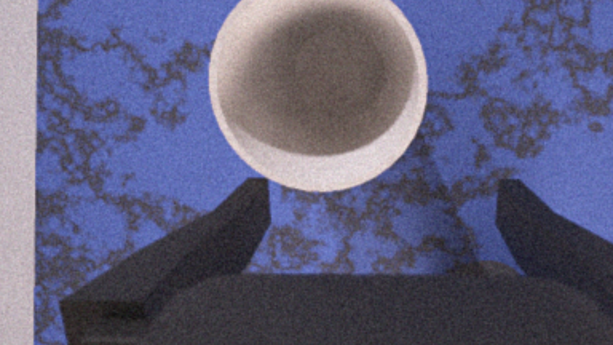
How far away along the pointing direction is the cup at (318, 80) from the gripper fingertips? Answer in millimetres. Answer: Roughly 137 millimetres ahead of the tips.
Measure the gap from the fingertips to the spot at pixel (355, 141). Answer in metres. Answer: The gap is 0.086 metres.
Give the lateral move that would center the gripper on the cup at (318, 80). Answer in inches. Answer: Around 1.5 inches to the left.
